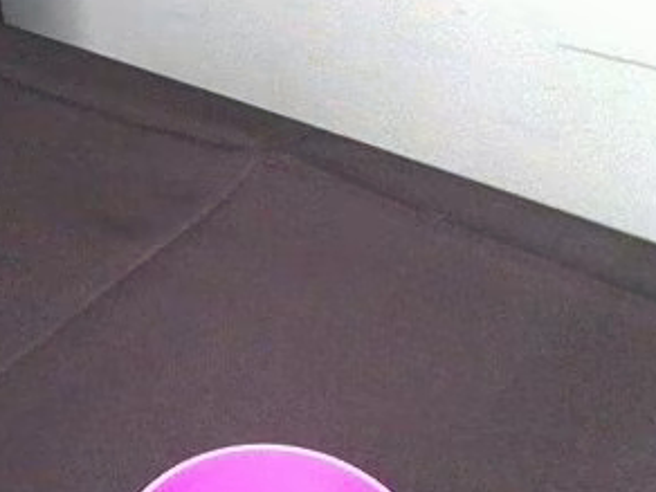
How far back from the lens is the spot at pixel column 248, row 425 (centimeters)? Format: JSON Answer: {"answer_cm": 29.2}
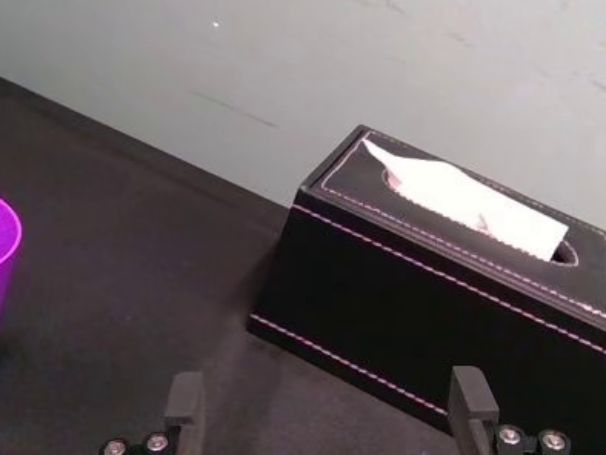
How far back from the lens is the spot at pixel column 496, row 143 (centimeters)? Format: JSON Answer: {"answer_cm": 66.9}
